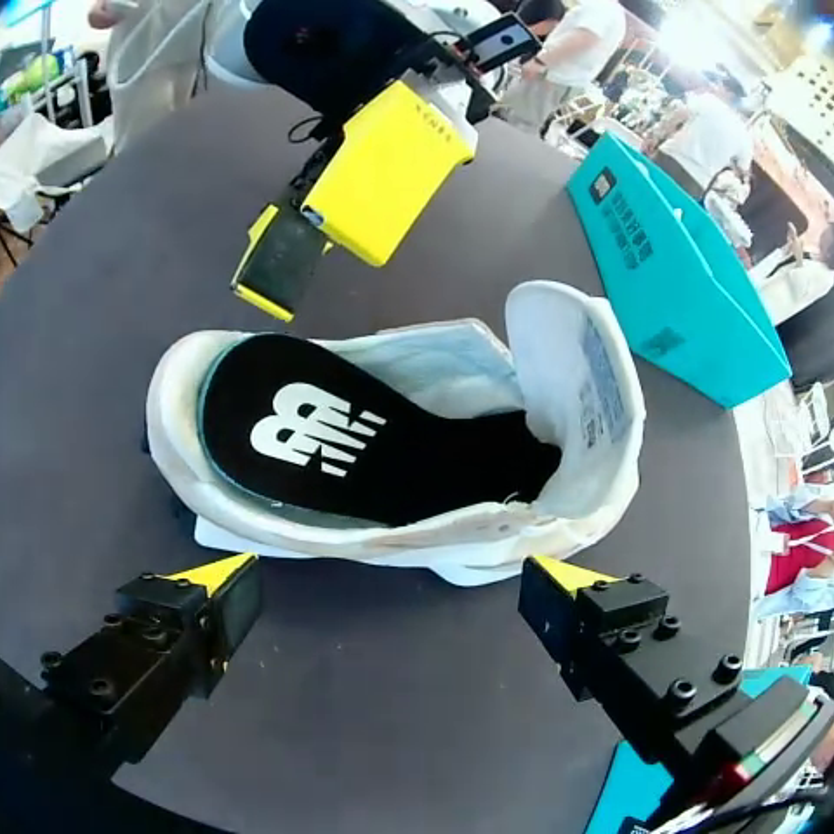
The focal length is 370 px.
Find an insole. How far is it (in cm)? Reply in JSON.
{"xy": [308, 433], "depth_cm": 12.8}
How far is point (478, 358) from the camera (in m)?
0.142
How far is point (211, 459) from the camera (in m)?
0.102
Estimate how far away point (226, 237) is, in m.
0.254
